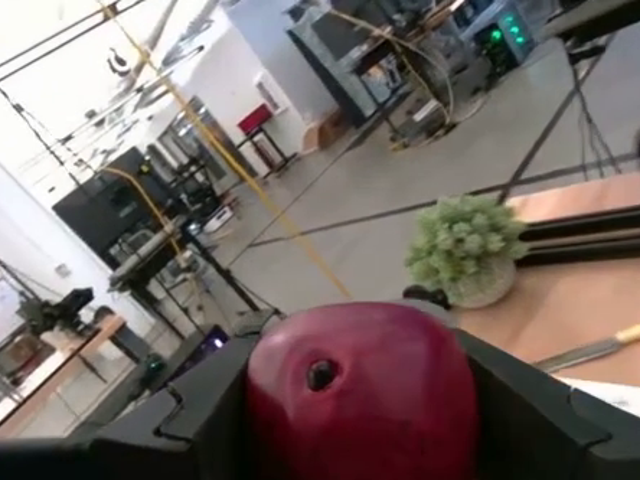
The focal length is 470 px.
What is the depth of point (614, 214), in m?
0.565
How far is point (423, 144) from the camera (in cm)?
448.4
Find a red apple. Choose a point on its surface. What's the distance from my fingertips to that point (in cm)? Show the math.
Where the fingertips would meet: at (352, 345), depth ≈ 11.0 cm
Red apple: at (361, 389), depth ≈ 7.5 cm
Ahead = object depth - fingertip depth = 7.5 - 11.0 = -3.5 cm
Right of the fingertips ≈ -0.2 cm
Down from the fingertips ≈ 0.1 cm
Total distance = √(ahead² + right² + down²) = √((-3.5)² + (-0.2)² + 0.1²) = 3.5 cm
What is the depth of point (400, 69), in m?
4.589
